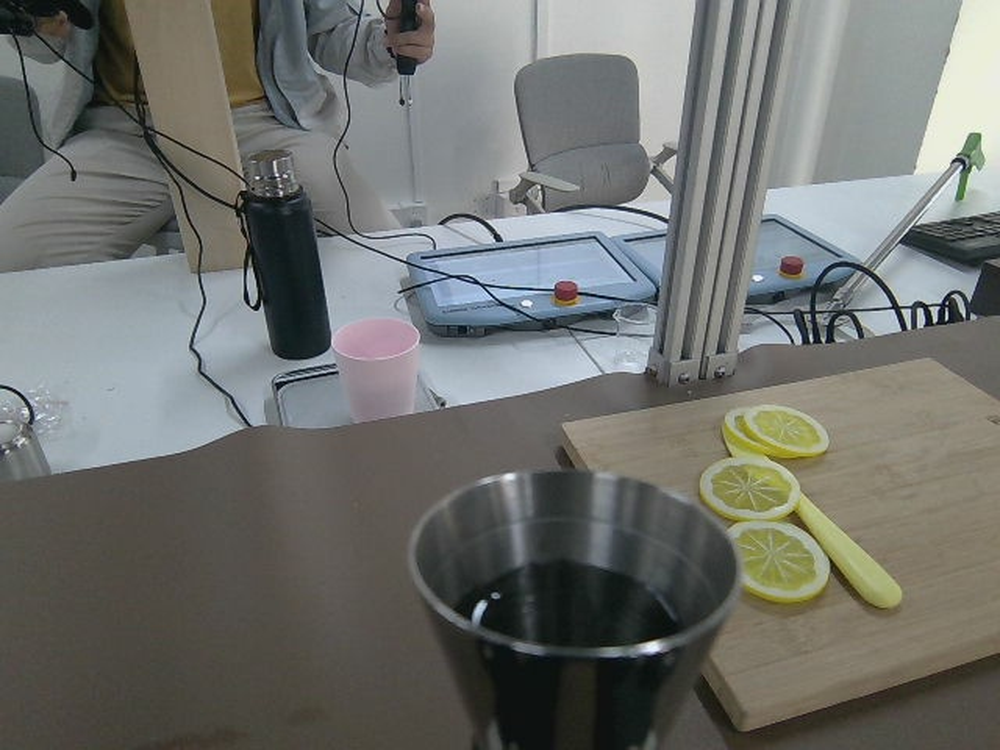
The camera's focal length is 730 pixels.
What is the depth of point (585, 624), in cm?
22.4
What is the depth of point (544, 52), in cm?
237.7
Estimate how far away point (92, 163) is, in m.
1.24
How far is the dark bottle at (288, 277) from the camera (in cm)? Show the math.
True span ≈ 23.2 cm
Endpoints: (268, 150), (302, 358)
Span in pixels = sqrt((302 - 268)^2 + (358 - 150)^2) = 211 px
Distance = focal length * true span / span in pixels = 730 * 23.2 / 211 = 80.3 cm
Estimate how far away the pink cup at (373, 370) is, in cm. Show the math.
True span ≈ 6.6 cm
Endpoints: (339, 370), (417, 370)
Span in pixels = 417 - 339 = 78 px
Distance = focal length * true span / span in pixels = 730 * 6.6 / 78 = 61.8 cm
